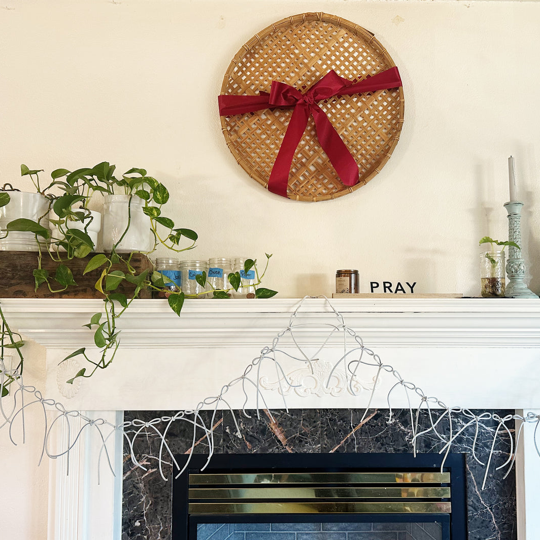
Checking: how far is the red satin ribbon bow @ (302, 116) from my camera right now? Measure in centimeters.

196.3

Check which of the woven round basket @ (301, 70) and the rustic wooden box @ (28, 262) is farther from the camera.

woven round basket

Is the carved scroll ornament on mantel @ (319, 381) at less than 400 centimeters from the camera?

yes

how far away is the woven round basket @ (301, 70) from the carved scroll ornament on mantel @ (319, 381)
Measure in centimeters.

90.5

